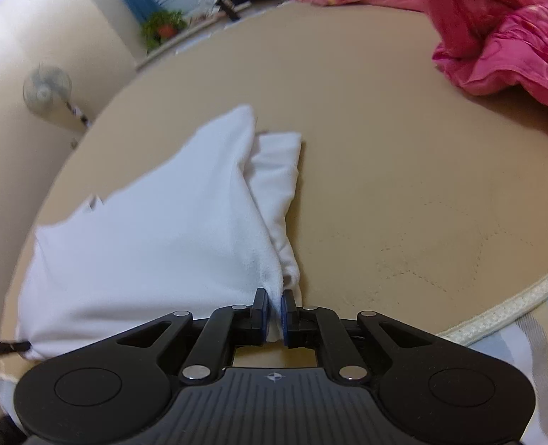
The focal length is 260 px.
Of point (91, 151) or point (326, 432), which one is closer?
point (326, 432)

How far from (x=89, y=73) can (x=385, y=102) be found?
217.3cm

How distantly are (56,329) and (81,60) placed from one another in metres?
2.153

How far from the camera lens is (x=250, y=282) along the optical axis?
157 mm

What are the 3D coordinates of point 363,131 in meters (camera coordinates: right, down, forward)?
(0.093, -0.095, 0.255)

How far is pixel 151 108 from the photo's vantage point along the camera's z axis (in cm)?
61.8

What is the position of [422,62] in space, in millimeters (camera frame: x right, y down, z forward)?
(225, -247, 306)

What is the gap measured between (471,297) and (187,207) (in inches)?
8.85

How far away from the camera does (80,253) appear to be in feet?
0.836

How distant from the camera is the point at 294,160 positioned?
0.743ft

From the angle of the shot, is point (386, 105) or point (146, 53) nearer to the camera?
point (386, 105)

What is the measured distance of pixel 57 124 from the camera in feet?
4.827

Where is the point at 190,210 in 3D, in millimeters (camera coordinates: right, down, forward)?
(-69, -11, 213)

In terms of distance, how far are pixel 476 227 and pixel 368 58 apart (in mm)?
339

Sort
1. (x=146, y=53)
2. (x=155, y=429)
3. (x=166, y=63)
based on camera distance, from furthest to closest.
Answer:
(x=146, y=53) → (x=166, y=63) → (x=155, y=429)

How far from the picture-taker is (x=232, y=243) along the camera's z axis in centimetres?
17.1

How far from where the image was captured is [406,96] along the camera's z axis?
0.876 ft

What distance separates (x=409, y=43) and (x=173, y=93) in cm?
56.8

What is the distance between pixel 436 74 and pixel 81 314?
501 millimetres

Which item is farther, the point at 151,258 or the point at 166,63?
the point at 166,63

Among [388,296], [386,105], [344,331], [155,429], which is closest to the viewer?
[155,429]

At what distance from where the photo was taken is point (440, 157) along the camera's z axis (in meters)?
0.202

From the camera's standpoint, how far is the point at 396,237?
0.178 metres
